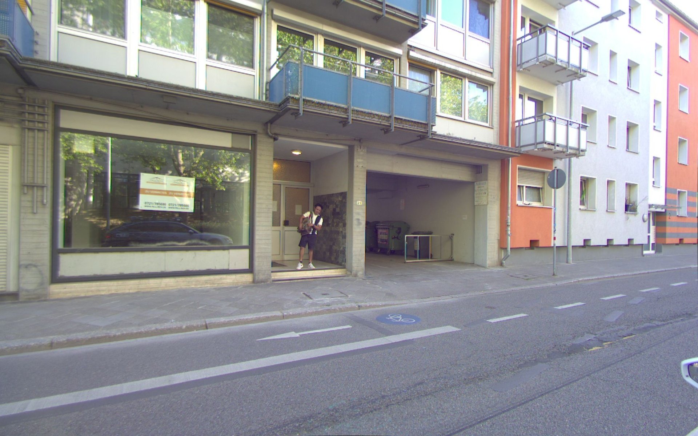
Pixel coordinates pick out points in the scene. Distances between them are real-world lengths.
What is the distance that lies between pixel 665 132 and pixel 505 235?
558 inches

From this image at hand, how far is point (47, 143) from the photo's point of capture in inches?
249

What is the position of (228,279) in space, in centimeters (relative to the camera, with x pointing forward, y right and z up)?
(793, -272, -126)

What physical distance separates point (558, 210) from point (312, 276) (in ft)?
34.5

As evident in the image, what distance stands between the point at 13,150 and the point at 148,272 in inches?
116

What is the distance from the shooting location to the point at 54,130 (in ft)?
21.1

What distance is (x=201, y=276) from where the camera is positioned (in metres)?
7.62

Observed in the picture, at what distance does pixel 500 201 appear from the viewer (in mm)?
12301

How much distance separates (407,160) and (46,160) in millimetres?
8588

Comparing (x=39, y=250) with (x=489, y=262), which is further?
(x=489, y=262)

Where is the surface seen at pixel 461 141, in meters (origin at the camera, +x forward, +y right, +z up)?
(10.16, 3.11, 2.15)

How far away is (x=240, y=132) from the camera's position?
8039 mm

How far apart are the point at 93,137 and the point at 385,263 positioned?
8.09 metres

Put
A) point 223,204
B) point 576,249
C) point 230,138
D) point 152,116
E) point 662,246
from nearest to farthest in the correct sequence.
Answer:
point 152,116 < point 230,138 < point 223,204 < point 576,249 < point 662,246

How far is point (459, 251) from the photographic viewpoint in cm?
1326

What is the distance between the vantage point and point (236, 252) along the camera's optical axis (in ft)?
26.5

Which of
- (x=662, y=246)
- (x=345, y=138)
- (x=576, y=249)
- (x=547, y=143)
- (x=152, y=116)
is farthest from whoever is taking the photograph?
(x=662, y=246)

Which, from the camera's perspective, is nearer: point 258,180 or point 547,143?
point 258,180

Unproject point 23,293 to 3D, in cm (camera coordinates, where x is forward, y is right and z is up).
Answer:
(614, -564, -120)

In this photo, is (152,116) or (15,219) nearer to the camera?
(15,219)

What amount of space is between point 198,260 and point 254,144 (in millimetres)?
2761

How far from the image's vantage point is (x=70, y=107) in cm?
650

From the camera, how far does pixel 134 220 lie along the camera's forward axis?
1897 cm
